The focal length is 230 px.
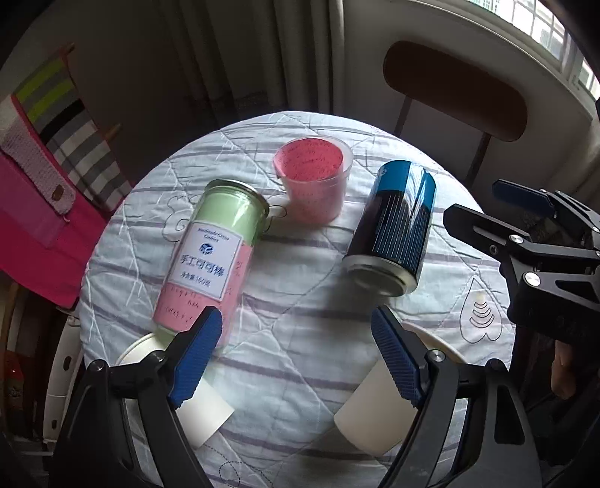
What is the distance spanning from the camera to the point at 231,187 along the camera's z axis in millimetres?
186

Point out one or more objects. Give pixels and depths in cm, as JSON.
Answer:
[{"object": "pink cup", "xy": [313, 185], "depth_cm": 17.9}, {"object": "round quilted table", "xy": [300, 300], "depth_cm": 19.9}]

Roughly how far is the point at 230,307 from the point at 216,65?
985 mm

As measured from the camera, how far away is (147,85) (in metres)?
0.755

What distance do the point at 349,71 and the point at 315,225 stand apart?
66.5 centimetres

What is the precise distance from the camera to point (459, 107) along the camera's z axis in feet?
1.404

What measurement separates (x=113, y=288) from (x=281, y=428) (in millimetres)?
244

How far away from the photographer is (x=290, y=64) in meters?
0.558

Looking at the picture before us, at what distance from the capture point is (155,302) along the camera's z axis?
208mm

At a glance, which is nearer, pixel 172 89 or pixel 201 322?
pixel 201 322

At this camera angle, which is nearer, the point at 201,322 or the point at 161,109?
the point at 201,322

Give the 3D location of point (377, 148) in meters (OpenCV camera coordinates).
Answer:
(0.109, -0.131, 0.273)

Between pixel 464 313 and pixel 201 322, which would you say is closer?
pixel 201 322

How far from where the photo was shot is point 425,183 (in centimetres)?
17.5

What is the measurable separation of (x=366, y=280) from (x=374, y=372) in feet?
0.239

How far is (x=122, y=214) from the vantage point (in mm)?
268

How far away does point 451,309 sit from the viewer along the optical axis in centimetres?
17.6

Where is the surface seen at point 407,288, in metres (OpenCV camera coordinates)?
(0.084, 0.030, 0.156)
